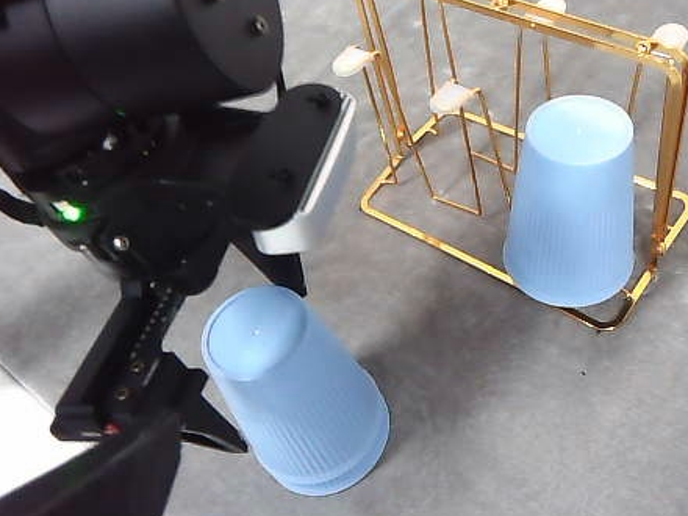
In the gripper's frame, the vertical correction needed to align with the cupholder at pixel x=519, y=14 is 57 mm up.
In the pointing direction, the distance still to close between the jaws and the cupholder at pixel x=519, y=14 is 316 mm.
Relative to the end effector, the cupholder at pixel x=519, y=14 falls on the right.
